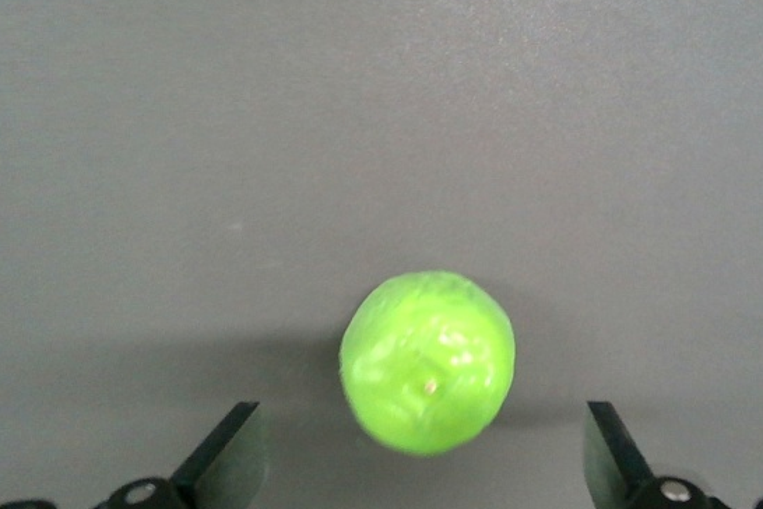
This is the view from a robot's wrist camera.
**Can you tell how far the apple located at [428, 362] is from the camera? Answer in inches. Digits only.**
7.9

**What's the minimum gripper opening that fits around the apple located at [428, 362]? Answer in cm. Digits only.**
7.1

